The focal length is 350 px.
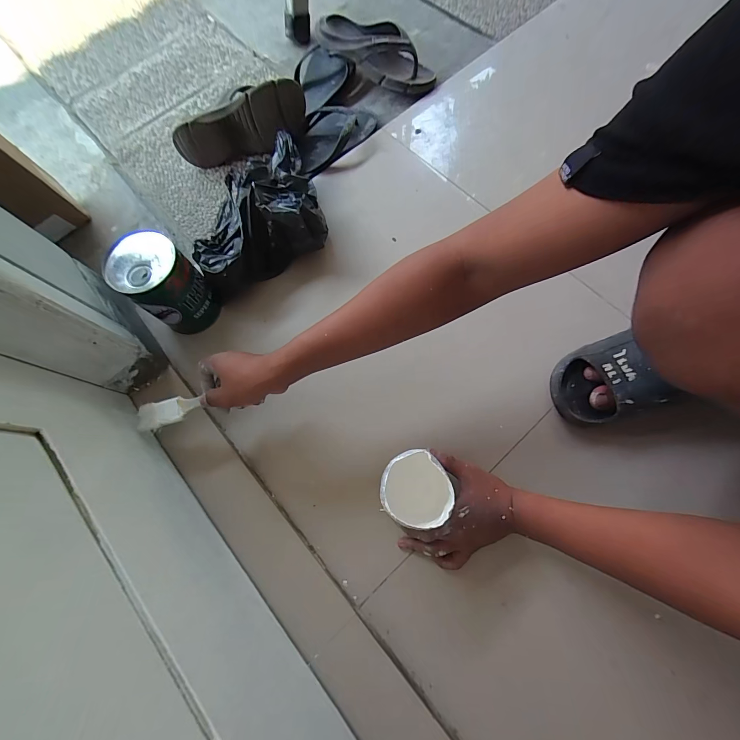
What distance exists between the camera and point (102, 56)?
0.817 meters

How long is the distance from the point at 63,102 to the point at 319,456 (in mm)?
1016

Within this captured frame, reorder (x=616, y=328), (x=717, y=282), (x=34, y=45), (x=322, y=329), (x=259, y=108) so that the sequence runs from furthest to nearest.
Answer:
(x=34, y=45) > (x=259, y=108) > (x=616, y=328) > (x=322, y=329) > (x=717, y=282)

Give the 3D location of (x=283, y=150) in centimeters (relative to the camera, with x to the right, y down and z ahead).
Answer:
(-15.2, -38.6, 60.3)

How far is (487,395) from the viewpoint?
59.5 cm

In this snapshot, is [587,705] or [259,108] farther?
[259,108]

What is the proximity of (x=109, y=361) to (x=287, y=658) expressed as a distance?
43.9cm

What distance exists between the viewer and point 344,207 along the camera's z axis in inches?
27.87

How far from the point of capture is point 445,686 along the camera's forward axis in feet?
1.403

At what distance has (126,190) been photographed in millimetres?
698

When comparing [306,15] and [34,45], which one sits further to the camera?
[34,45]

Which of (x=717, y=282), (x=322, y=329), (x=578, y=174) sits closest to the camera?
(x=717, y=282)

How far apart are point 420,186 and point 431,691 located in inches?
32.95

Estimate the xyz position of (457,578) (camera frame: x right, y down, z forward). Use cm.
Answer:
(11.7, 28.0, 46.6)

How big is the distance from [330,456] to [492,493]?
238 millimetres

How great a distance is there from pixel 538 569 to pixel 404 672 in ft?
0.704

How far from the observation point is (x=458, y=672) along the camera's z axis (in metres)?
0.432

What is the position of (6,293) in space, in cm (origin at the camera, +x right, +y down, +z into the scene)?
(-34.5, -7.3, 32.6)

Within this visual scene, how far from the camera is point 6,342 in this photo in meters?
0.360

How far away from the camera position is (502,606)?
45.0 cm

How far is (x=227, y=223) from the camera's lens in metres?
0.621

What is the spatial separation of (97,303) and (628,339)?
2.446ft

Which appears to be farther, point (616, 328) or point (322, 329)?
point (616, 328)
